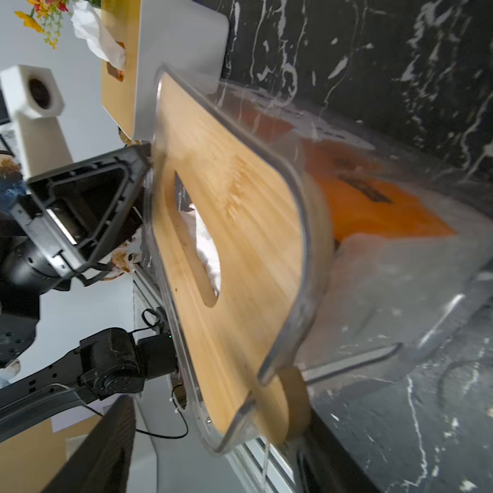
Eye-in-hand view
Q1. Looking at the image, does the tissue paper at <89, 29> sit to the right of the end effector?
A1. no

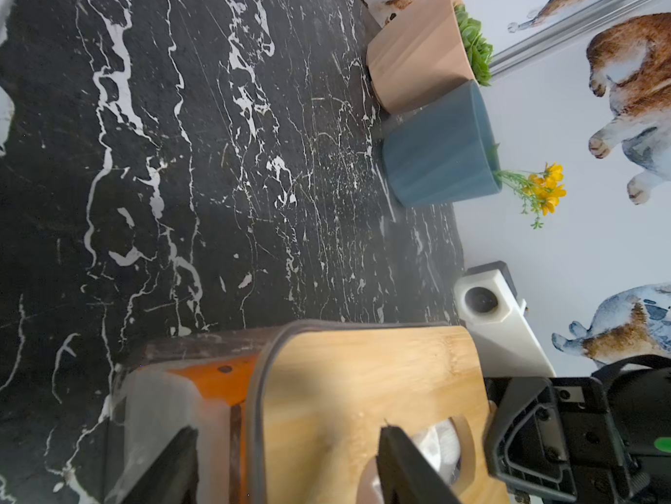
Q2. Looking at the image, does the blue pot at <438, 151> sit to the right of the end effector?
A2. yes

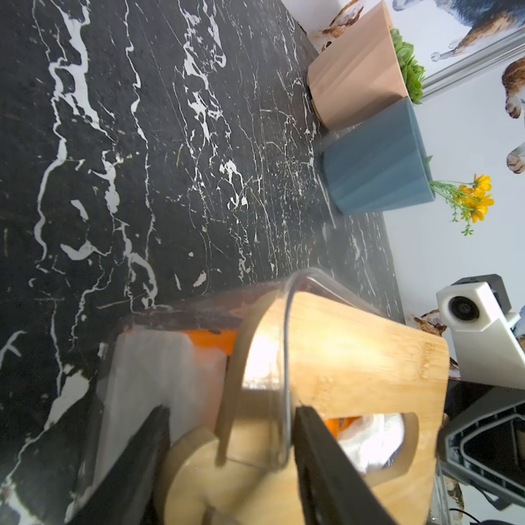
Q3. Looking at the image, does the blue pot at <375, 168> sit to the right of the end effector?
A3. yes

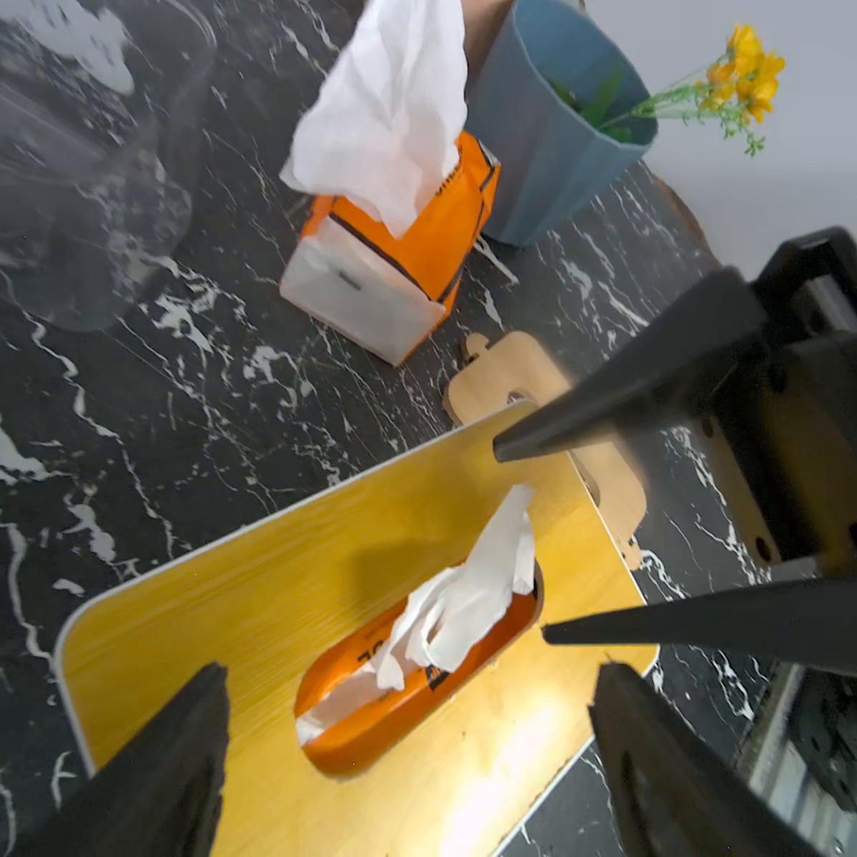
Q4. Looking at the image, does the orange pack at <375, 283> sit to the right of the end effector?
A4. no

